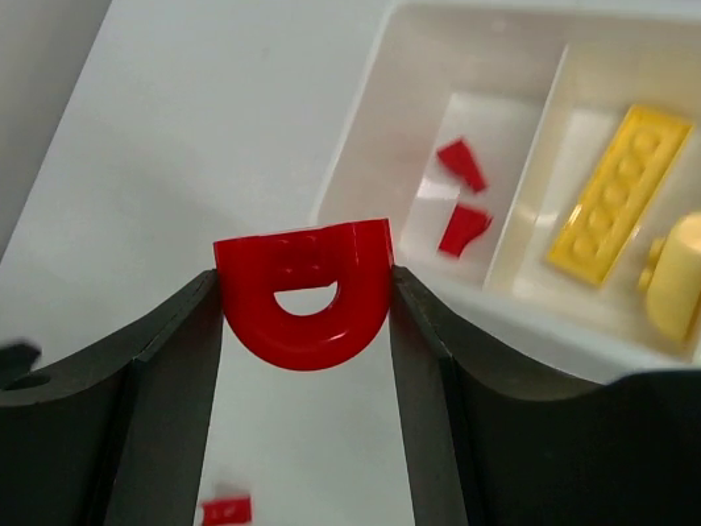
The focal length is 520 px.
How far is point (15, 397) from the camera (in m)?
0.063
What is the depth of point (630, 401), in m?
0.034
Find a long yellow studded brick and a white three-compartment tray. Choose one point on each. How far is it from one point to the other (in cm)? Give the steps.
Long yellow studded brick: at (646, 144), depth ≈ 27.2 cm
White three-compartment tray: at (535, 83), depth ≈ 29.5 cm
Gap across the image ≈ 6.2 cm
Depth gap = 29.5 − 27.2 = 2.3 cm
Total distance = √(gap across the image² + depth gap²) = √(6.2² + 2.3²) = 6.6 cm
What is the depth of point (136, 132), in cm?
49.8
